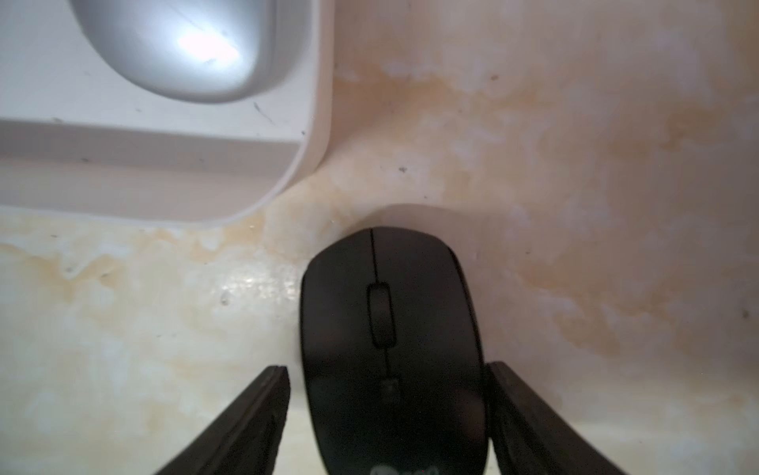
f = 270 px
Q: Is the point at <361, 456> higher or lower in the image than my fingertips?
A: lower
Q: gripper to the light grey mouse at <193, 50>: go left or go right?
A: left
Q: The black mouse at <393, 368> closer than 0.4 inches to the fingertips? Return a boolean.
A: false
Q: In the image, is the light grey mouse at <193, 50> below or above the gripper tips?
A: above
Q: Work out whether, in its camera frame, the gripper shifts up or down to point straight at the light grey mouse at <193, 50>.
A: up
